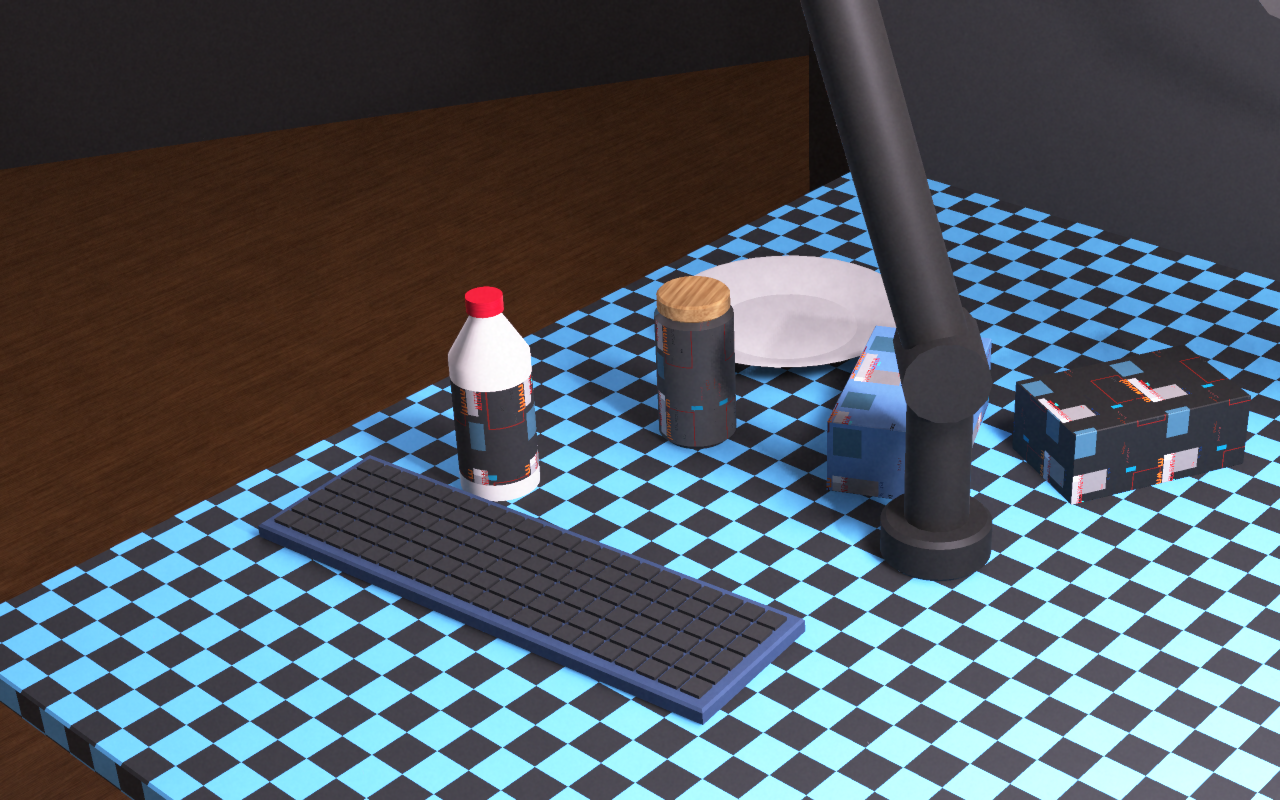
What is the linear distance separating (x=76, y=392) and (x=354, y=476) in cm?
223.6

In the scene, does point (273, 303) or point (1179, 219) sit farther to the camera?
point (273, 303)

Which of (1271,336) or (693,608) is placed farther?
(1271,336)

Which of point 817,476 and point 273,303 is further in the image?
point 273,303

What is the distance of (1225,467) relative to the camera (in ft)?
5.395

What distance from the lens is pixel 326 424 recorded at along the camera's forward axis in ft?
11.803

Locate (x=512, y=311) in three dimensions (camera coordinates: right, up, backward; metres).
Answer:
(-0.250, 0.174, -3.957)

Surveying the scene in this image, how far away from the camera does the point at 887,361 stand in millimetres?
1693

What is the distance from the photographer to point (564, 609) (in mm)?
1483

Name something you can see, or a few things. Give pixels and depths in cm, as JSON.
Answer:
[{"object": "jar", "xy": [695, 362], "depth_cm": 166.1}, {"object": "bottle", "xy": [493, 402], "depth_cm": 160.5}]

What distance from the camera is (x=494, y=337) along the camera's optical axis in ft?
5.227

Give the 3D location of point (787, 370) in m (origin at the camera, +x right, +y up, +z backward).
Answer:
(0.133, 0.027, -1.823)

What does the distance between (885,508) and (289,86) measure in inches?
138.68

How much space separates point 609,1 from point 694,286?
3387 millimetres

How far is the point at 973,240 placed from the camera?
2045mm

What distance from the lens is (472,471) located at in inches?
64.69

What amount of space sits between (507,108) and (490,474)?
3.379 meters

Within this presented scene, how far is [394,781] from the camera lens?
1348 mm
